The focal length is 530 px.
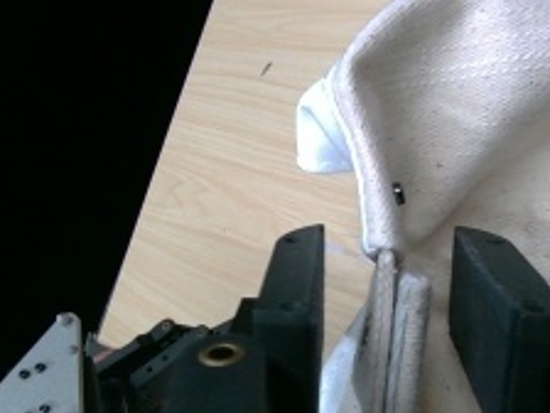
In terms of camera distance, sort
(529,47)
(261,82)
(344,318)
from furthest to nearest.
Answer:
(261,82) → (344,318) → (529,47)

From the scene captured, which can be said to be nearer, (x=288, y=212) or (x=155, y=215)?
(x=288, y=212)

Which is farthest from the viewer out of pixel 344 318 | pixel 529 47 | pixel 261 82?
pixel 261 82

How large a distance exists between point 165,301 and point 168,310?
0.033ft

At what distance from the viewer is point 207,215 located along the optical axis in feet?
1.643

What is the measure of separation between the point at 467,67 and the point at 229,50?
444 mm

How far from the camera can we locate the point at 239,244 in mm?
467

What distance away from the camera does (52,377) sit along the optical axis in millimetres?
251

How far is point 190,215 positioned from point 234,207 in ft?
0.183

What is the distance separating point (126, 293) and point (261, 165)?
0.199 meters

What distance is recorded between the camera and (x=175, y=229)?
1.723 ft

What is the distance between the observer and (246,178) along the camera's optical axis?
0.479 meters

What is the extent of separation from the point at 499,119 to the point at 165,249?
17.40 inches

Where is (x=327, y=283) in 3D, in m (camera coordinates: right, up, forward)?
(0.040, -0.059, 0.400)

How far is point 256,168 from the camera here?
47.4 centimetres

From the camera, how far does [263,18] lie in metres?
0.510

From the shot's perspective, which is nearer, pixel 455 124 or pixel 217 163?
pixel 455 124

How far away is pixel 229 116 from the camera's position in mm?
511

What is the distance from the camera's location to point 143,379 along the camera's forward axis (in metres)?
0.297

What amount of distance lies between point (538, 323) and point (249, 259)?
0.393 metres

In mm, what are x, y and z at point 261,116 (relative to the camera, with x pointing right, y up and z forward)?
(-11, 79, 484)

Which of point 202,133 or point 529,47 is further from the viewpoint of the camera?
point 202,133

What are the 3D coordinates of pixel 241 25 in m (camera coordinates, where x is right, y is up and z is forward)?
(-0.030, 0.172, 0.528)
